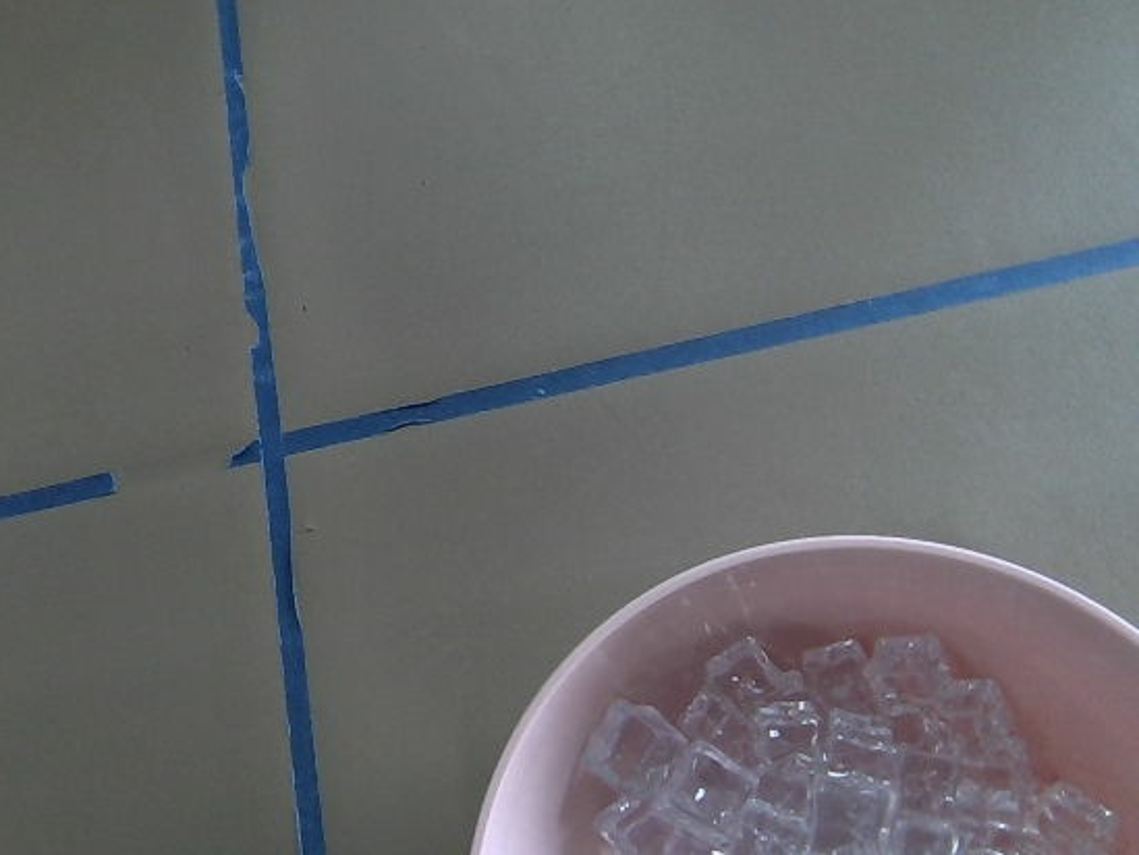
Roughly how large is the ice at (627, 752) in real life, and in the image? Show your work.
Actual size ≈ 2.8 cm
Endpoints: (607, 782), (657, 711)
Size in the image = √((657 - 607)² + (782 - 711)²) = 87 px
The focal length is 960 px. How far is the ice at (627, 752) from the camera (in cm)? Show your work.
Distance = focal length · actual size / size in the image = 960 · 2.8 / 87 = 30.9 cm
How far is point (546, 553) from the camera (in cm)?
36.8
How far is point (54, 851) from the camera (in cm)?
38.0
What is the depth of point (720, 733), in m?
0.304
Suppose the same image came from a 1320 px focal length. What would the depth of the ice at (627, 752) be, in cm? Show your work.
Distance = focal length · actual size / size in the image = 1320 · 2.8 / 87 = 42.5 cm
